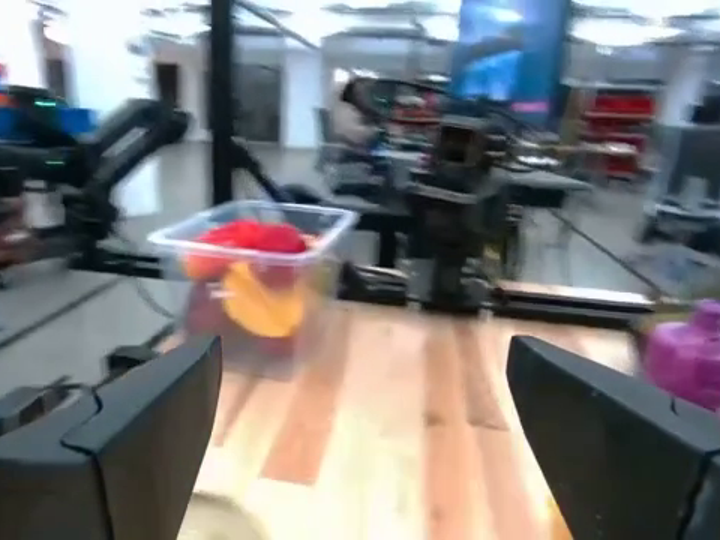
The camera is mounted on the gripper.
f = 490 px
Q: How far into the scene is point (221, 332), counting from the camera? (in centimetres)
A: 52.8 centimetres
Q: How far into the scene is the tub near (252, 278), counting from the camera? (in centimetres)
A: 49.4 centimetres
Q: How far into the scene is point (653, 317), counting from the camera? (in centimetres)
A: 61.9 centimetres
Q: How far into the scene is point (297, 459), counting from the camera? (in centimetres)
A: 41.9 centimetres
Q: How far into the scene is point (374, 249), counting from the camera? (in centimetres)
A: 123.5 centimetres
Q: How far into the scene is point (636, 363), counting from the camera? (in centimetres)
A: 64.3 centimetres
